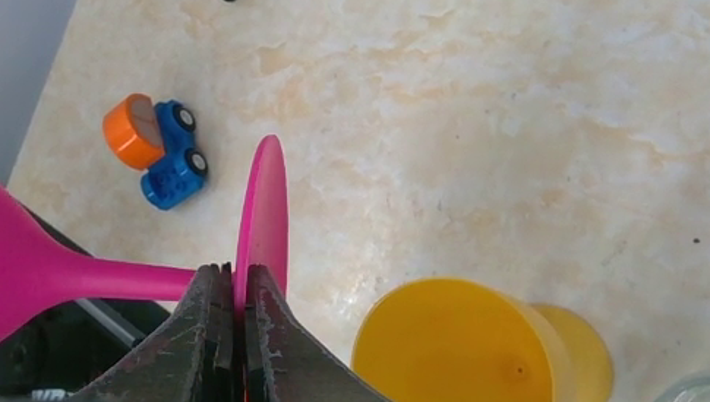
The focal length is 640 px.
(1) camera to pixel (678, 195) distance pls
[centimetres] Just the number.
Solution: 38.7
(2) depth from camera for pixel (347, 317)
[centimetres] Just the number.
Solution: 47.0
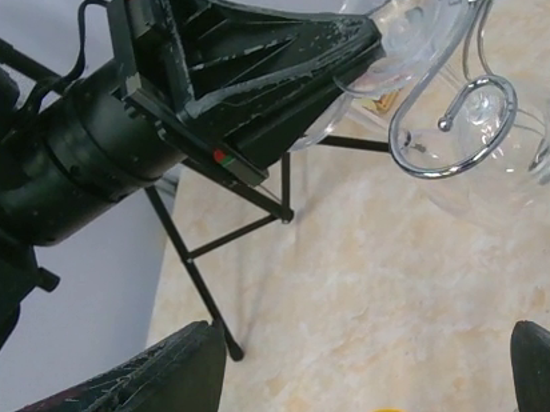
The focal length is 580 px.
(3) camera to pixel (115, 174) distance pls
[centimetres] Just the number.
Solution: 29.3
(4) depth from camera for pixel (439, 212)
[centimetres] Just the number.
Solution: 63.3
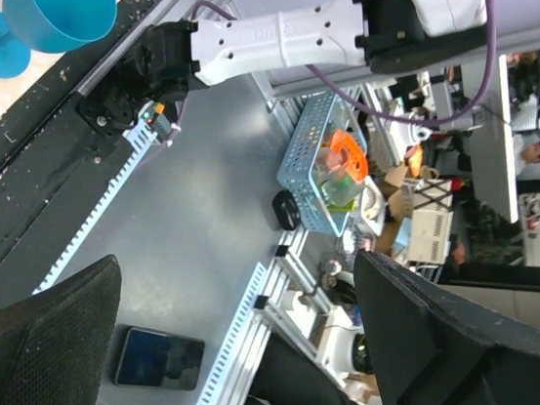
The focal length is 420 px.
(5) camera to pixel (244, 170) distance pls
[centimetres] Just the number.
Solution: 81.9
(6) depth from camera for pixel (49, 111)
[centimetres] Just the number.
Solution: 51.0
